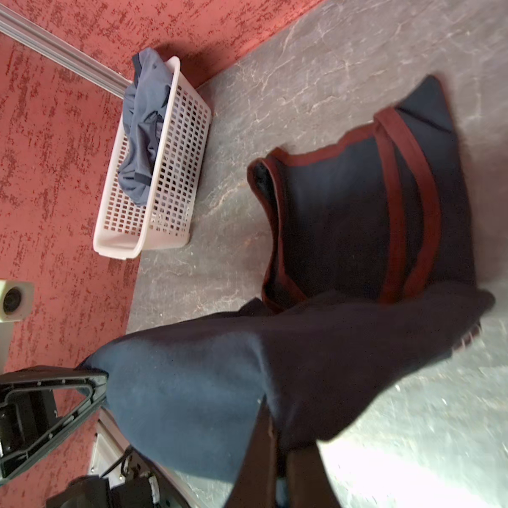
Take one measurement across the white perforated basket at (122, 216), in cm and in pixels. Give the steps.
Real span: about 33.4 cm
Opposite edges: (137, 255), (177, 57)
Apparent span = sqrt((177 - 137)^2 + (255 - 57)^2) = 202 px
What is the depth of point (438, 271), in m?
0.26
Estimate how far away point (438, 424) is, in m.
0.24
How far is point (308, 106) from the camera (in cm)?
42.0
